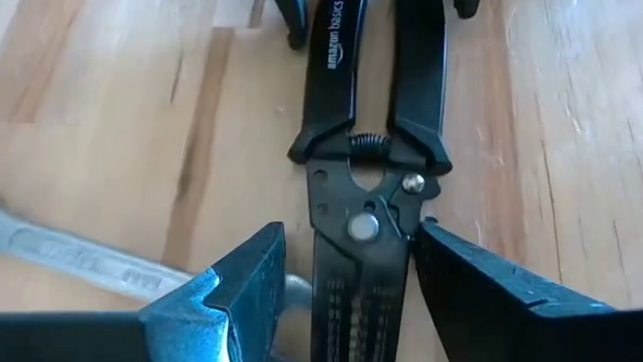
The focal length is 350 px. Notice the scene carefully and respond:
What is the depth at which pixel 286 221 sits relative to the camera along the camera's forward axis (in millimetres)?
116

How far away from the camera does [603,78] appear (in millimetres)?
127

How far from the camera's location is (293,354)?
0.341 feet

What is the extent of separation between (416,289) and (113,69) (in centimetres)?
14.0

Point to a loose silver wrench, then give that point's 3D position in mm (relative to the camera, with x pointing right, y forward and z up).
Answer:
(64, 256), at (-86, 116, -25)

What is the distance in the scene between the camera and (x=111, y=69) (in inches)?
5.45

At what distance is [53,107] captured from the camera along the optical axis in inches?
5.28

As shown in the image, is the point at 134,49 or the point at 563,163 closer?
the point at 563,163

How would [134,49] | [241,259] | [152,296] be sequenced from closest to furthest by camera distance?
[241,259] → [152,296] → [134,49]

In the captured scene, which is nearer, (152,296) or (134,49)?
(152,296)

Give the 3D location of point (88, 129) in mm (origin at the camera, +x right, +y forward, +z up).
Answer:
(-88, 131, 19)

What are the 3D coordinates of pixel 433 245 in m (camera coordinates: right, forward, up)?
(0.029, 0.091, -0.017)

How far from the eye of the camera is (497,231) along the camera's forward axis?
112mm

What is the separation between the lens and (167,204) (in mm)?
120

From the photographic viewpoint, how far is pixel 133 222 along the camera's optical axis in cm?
11.9

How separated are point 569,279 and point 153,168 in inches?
5.54

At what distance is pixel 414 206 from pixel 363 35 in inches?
2.84

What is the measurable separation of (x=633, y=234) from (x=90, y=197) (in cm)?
18.0
